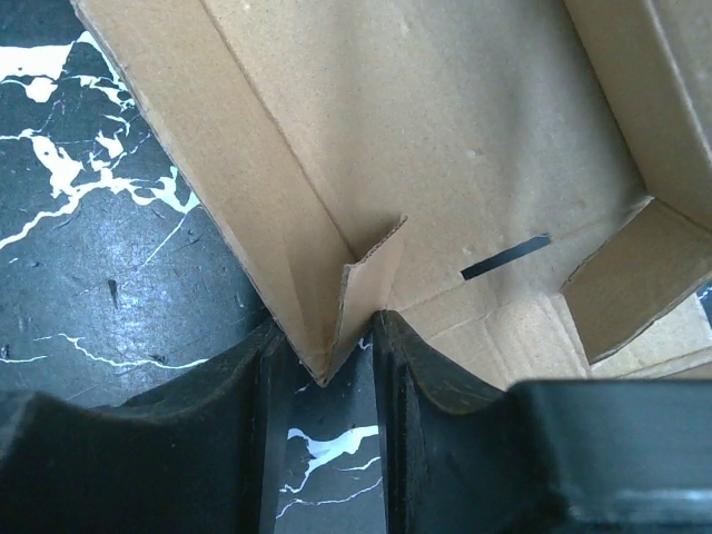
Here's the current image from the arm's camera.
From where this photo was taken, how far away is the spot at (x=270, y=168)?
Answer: 5.2 inches
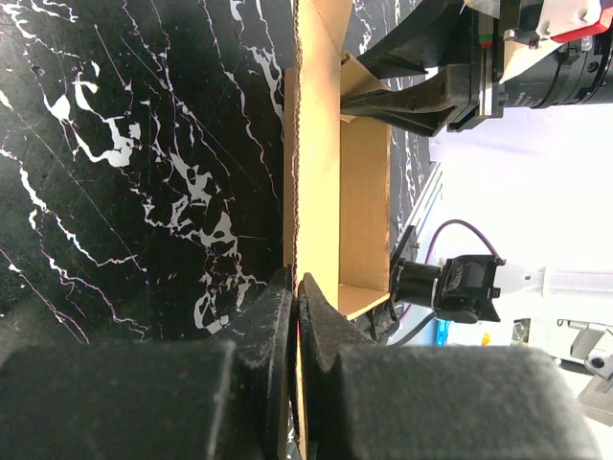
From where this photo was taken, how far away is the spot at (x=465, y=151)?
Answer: 27.6 inches
